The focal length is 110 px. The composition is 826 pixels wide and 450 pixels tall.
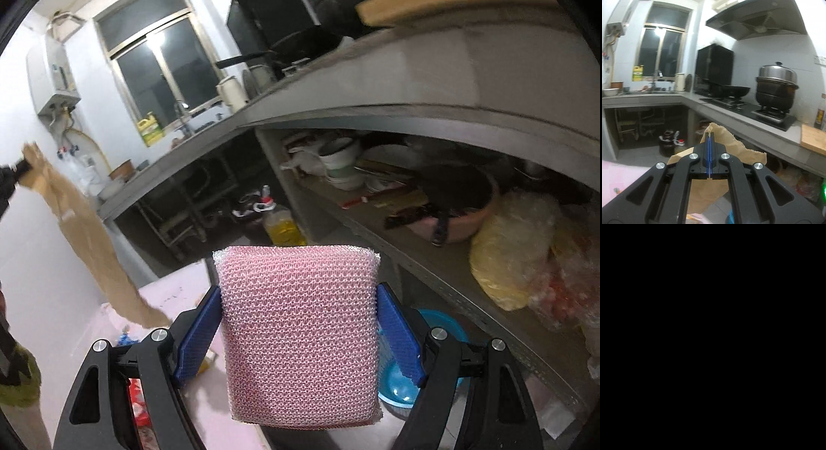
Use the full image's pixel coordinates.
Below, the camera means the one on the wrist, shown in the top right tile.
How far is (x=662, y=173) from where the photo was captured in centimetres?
5.8

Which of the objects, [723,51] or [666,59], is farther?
[666,59]

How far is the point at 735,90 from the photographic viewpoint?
0.827 metres

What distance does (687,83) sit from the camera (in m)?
1.557

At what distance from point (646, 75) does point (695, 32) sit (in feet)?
3.400

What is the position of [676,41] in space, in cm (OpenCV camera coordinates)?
(-62.9, -121.7, 146.1)

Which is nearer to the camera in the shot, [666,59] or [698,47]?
[698,47]

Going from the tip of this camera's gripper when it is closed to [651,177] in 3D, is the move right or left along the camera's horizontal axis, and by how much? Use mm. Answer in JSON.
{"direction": "left", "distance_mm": 37}

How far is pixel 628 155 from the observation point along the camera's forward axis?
95.5 centimetres

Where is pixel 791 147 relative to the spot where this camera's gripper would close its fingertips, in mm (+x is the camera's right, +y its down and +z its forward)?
(307, 106, 180)

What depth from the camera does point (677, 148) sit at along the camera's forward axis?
1.058 meters

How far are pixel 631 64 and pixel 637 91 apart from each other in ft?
1.408

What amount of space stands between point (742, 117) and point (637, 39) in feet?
5.574

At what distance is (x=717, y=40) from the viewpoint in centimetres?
102.9

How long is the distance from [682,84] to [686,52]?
574mm

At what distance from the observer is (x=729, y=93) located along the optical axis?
879mm

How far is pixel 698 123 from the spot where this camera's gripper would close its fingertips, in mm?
943

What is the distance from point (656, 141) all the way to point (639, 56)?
54.50 inches

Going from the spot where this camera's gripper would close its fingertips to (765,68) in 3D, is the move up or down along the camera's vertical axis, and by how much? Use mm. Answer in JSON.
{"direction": "up", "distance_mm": 290}

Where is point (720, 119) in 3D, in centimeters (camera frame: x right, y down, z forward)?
(4.0, 4.5, 63.3)

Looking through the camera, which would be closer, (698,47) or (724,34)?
(724,34)

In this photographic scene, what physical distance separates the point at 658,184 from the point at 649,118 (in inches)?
56.69

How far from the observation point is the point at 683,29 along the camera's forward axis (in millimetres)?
1423

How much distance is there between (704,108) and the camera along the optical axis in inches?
30.12

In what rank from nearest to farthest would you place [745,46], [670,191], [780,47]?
1. [670,191]
2. [780,47]
3. [745,46]

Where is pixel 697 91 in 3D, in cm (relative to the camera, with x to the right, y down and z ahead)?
(-22.4, -28.4, 140.5)

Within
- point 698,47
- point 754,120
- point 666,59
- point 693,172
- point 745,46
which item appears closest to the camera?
point 693,172
